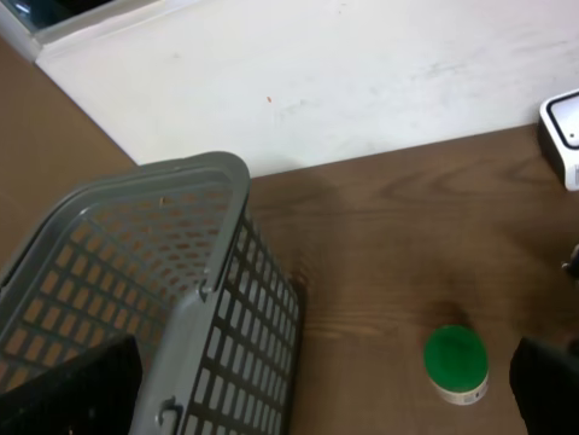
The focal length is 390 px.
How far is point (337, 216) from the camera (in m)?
0.691
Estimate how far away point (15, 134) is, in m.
0.605
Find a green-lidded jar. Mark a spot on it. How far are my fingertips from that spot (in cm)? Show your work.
Where the fingertips would meet: pixel (319, 357), depth ≈ 9.5 cm
Green-lidded jar: pixel (455, 351), depth ≈ 41.4 cm
Ahead = object depth − fingertip depth = 41.4 − 9.5 = 31.9 cm
Right of the fingertips ≈ 14.1 cm
Down from the fingertips ≈ 10.7 cm
Distance = √(ahead² + right² + down²) = √(31.9² + 14.1² + 10.7²) = 36.5 cm
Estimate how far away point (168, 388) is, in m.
0.576
